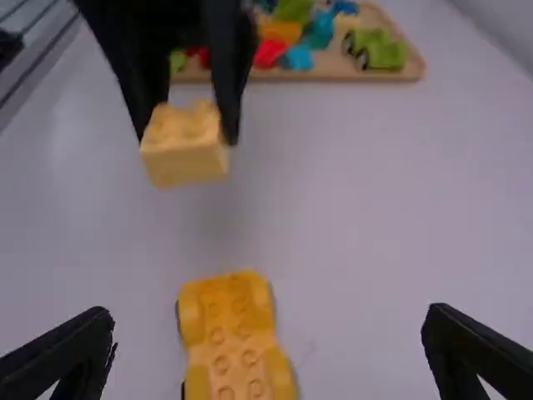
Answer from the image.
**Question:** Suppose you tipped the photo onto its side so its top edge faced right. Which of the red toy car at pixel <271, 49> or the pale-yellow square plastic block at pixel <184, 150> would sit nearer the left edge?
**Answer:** the pale-yellow square plastic block

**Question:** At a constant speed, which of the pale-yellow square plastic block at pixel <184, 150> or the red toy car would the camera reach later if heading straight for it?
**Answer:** the red toy car

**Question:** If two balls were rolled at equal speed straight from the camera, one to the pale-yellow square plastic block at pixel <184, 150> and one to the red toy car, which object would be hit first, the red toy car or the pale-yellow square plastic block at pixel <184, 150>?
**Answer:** the pale-yellow square plastic block

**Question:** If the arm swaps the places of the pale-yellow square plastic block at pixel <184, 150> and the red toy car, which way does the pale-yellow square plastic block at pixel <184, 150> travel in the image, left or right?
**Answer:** right

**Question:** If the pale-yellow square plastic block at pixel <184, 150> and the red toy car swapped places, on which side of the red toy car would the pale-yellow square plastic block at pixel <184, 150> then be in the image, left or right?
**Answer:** right

